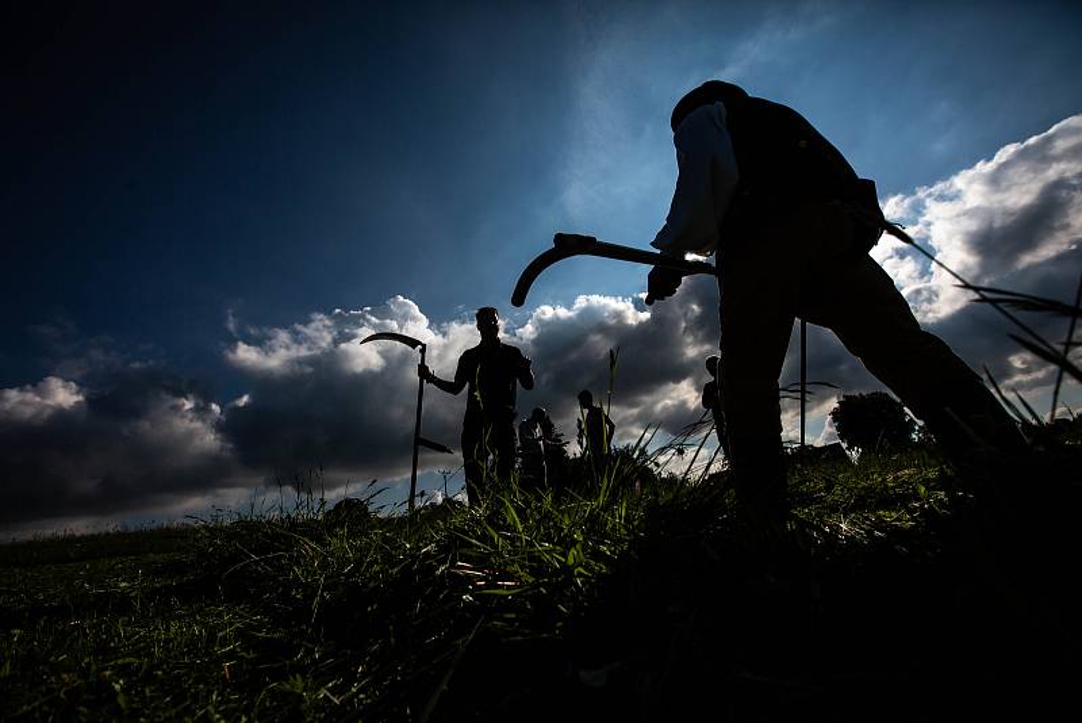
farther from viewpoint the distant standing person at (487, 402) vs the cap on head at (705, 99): the distant standing person
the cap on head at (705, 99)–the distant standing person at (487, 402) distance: 270 centimeters
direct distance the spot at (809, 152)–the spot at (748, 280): 45 centimeters
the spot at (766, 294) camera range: 179 centimeters
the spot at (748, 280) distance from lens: 181 centimeters
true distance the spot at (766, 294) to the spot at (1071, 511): 96 centimeters
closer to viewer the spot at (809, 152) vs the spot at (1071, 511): the spot at (1071, 511)
